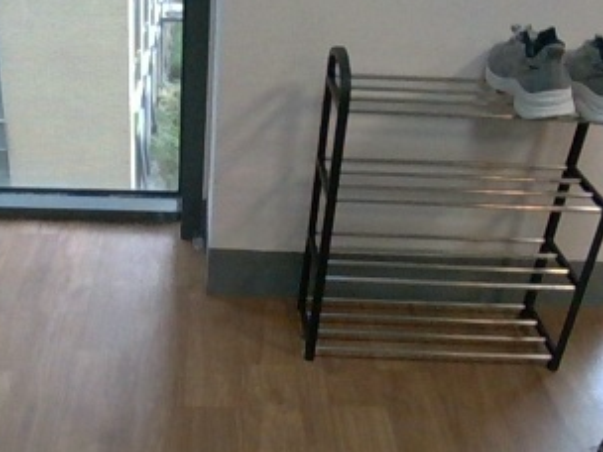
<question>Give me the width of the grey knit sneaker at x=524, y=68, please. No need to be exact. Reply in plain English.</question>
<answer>Looks like 11 cm.</answer>
